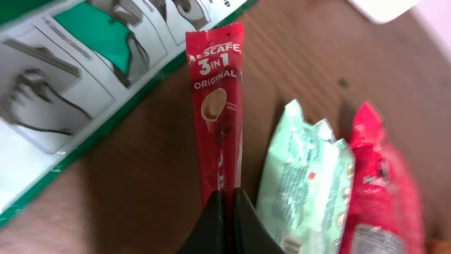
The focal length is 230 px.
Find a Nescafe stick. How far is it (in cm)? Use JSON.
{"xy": [219, 106], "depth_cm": 10.5}
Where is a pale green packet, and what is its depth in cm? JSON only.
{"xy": [303, 177], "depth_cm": 15.6}
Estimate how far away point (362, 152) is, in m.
0.189
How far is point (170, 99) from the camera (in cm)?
14.6
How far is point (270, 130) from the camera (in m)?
0.180
